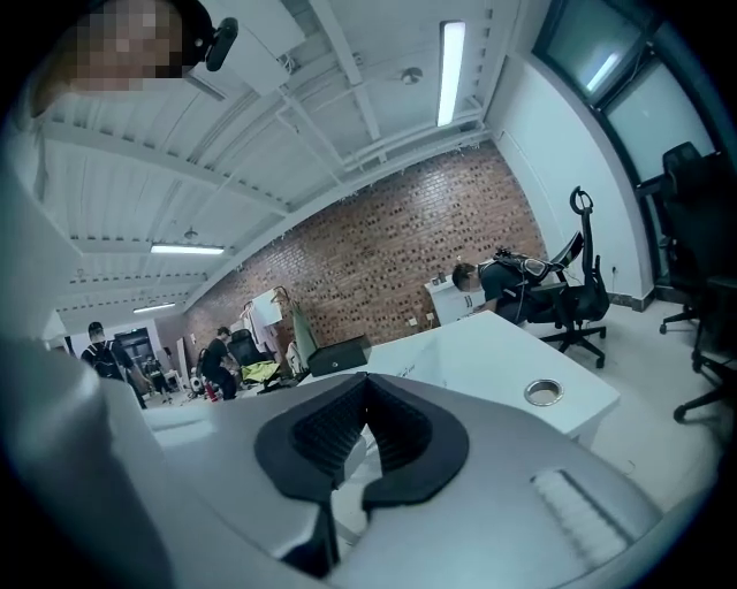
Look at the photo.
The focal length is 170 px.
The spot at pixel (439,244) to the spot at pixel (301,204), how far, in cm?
About 223.9 cm.
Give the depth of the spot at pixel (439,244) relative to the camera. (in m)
About 2.093 m.
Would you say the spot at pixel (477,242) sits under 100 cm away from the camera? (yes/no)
No.
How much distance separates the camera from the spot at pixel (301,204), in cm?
About 260.6 cm.
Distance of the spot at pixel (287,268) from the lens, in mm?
About 2712 mm.
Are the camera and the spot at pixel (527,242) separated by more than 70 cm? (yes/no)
Yes.
